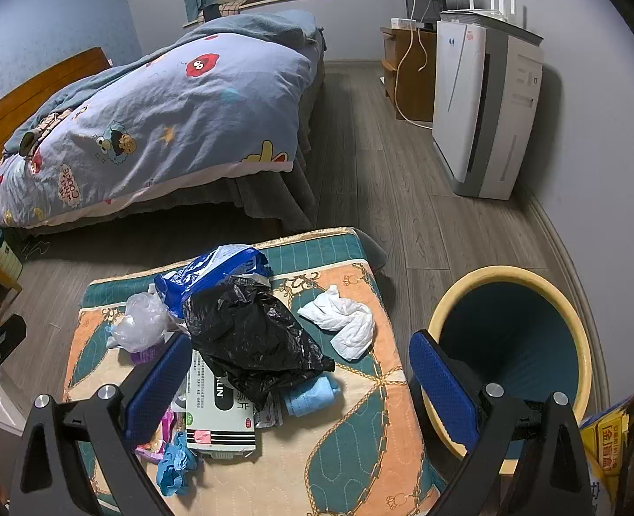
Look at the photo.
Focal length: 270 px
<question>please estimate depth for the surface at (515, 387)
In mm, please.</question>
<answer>Depth: 339 mm.</answer>
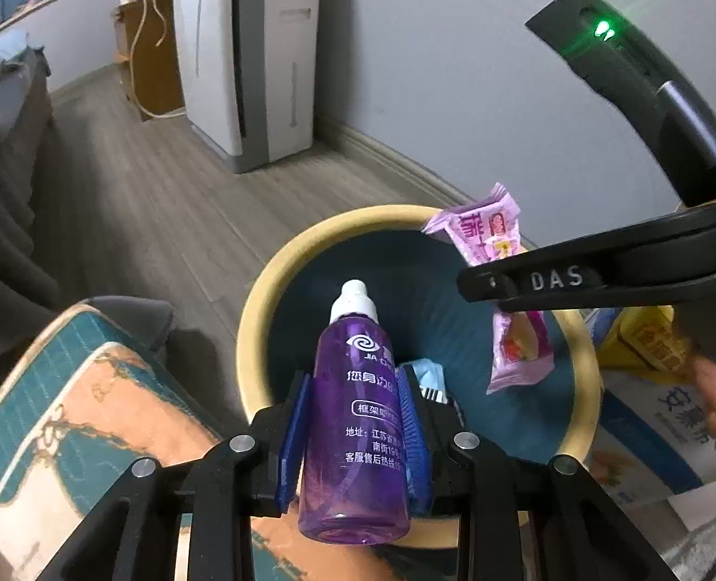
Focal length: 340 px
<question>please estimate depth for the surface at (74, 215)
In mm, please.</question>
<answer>Depth: 620 mm.</answer>
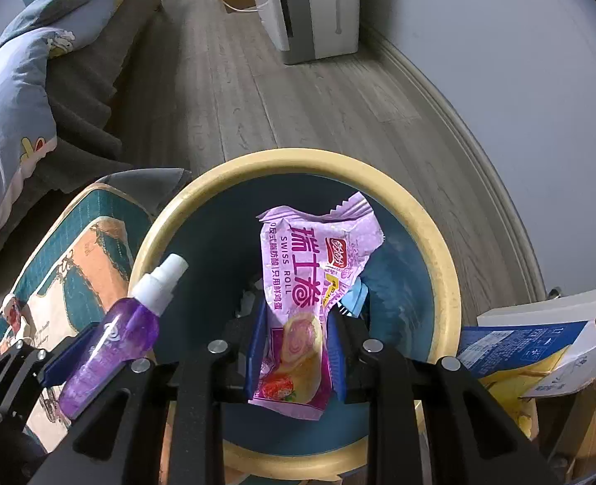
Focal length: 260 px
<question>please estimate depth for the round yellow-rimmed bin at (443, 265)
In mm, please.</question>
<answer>Depth: 158 mm.</answer>
